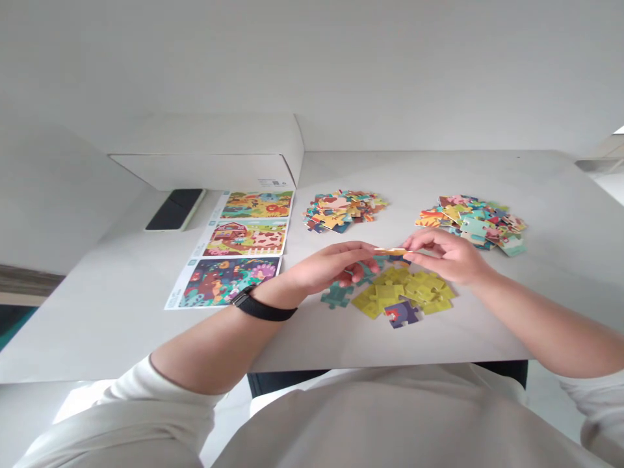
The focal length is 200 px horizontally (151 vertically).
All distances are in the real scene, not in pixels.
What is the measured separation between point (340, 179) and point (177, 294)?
0.48m

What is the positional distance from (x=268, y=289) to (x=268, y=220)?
261mm

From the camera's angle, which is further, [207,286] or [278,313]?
[207,286]

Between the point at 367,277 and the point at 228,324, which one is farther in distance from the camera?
the point at 367,277

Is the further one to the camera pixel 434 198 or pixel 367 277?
pixel 434 198

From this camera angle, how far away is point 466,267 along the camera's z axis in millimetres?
233

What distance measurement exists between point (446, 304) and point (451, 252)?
0.15 meters

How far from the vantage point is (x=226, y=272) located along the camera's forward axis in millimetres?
435

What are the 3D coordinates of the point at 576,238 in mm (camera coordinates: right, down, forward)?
(568, 11, 319)

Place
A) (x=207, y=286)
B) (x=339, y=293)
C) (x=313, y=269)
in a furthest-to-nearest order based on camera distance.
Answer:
(x=207, y=286) > (x=339, y=293) > (x=313, y=269)

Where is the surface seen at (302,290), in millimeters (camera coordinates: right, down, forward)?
(-11, 102, 288)

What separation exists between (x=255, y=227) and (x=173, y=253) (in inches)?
7.64

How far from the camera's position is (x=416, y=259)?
267mm

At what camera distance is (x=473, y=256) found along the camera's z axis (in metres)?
0.23

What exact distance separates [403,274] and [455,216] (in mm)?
216

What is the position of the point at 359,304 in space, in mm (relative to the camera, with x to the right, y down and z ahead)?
(83, 161, 339)

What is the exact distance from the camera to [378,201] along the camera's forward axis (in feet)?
1.59

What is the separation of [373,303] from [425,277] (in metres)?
0.12

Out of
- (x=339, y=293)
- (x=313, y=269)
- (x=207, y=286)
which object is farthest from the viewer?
(x=207, y=286)

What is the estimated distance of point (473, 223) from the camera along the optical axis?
0.37m

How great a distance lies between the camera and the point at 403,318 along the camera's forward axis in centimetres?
30.7

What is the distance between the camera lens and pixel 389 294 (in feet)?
1.08

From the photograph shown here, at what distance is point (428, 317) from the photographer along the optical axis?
29.8 cm
